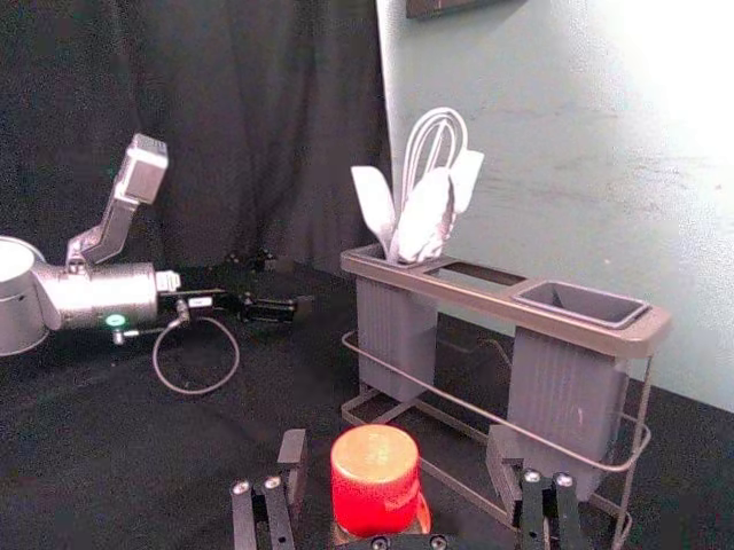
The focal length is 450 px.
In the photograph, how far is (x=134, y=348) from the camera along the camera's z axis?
1.843 ft

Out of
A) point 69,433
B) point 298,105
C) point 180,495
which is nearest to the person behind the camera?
point 180,495

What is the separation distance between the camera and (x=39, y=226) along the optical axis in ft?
2.454

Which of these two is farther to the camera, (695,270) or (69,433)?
(695,270)

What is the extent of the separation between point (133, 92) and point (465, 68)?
0.602 metres

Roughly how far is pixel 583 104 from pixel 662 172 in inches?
6.44

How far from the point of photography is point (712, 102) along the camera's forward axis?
0.611m

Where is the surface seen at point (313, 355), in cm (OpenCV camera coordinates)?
(-6.3, 9.6, 54.4)

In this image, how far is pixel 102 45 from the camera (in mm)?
723

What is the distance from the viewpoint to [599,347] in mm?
235

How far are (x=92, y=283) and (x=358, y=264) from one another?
244 mm

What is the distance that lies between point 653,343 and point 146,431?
41.1 cm

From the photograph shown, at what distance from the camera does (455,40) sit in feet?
2.838

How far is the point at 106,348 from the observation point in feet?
1.853

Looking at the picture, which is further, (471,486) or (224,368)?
(224,368)

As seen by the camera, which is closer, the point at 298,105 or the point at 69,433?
the point at 69,433

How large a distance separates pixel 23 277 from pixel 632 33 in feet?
2.684

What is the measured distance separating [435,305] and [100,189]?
2.231ft

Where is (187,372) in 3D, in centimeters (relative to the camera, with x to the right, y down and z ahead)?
(-20.1, 10.9, 50.5)

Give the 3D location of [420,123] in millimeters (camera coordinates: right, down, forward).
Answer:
(41, -116, 342)

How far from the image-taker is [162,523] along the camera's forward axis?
0.320m

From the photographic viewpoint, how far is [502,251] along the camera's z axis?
35.62 inches

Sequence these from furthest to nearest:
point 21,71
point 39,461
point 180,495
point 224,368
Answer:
point 21,71, point 224,368, point 39,461, point 180,495
